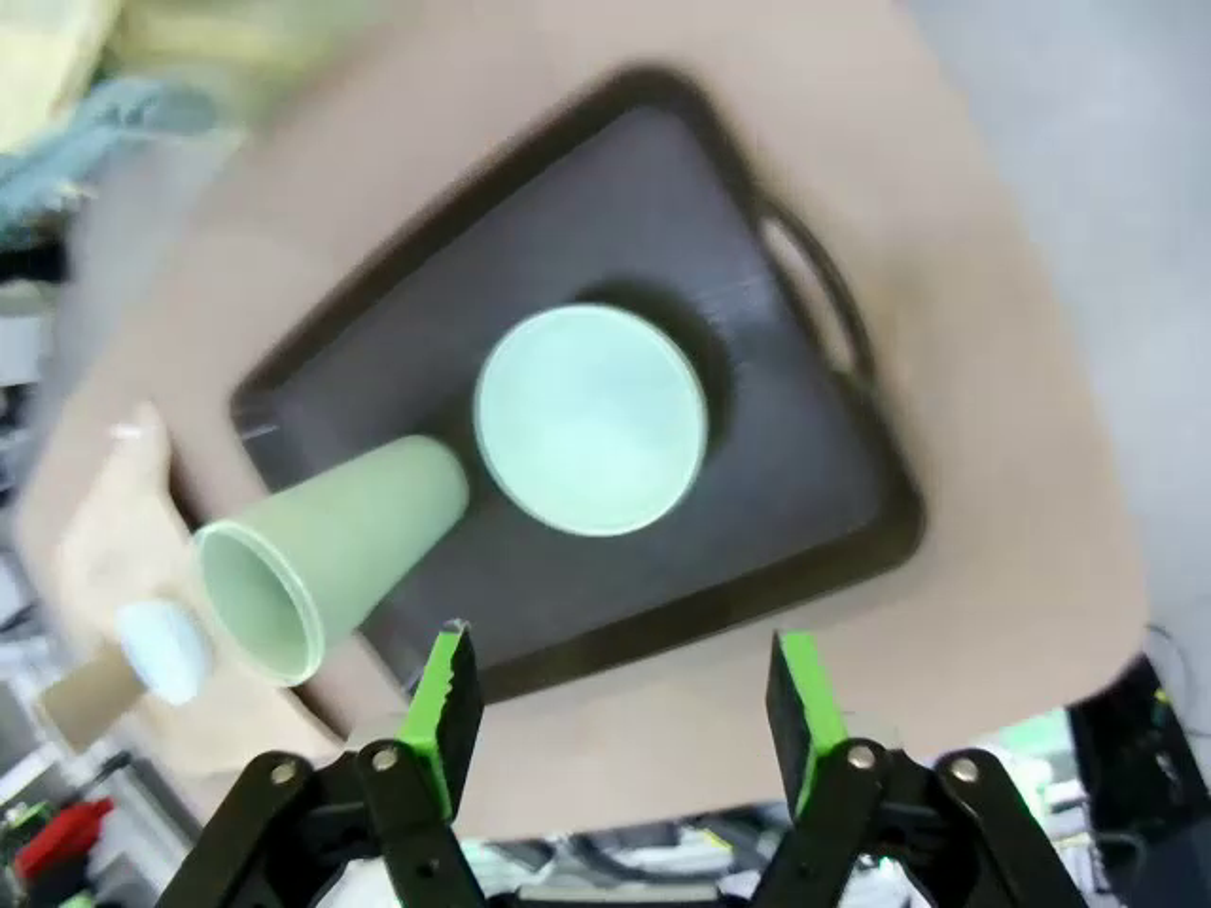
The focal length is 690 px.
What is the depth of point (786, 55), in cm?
29.0
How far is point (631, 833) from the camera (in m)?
0.700
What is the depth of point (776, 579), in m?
0.374
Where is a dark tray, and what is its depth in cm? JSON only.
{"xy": [632, 207], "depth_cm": 33.8}
